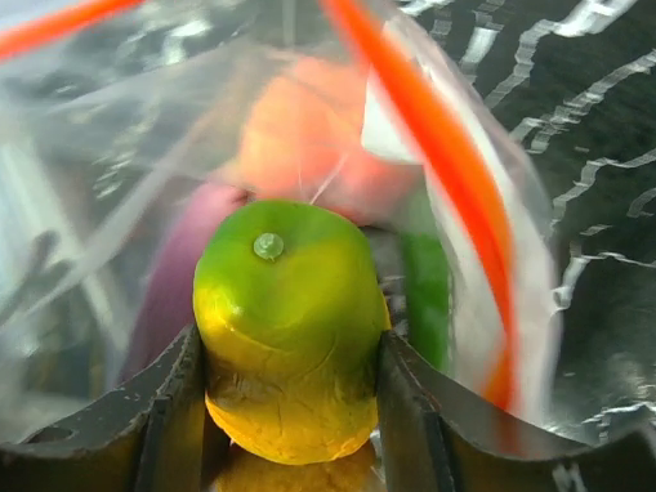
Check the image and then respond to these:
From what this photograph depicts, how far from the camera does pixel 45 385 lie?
0.312m

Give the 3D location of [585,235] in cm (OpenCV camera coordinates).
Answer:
(11.0, -0.5, 22.1)

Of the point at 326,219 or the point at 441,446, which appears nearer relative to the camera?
the point at 441,446

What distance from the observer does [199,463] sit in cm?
10.5

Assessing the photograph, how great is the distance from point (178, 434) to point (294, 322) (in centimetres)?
3.7

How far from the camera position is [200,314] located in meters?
0.123

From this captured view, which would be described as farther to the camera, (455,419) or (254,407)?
(254,407)

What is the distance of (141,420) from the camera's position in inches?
3.04

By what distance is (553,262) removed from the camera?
226 millimetres

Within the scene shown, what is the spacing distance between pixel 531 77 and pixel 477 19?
0.041 meters

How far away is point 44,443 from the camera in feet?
0.210

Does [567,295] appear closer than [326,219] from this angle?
No

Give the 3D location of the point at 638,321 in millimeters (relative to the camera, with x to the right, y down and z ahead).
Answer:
(127, 31, 210)

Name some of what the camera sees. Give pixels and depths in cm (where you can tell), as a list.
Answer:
- green-yellow mango [288, 326]: 11.7 cm
- green chili [429, 294]

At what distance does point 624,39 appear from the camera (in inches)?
8.71

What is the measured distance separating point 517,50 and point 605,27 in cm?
3.5

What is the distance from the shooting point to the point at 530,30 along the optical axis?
239mm

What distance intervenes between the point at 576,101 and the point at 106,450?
0.765ft
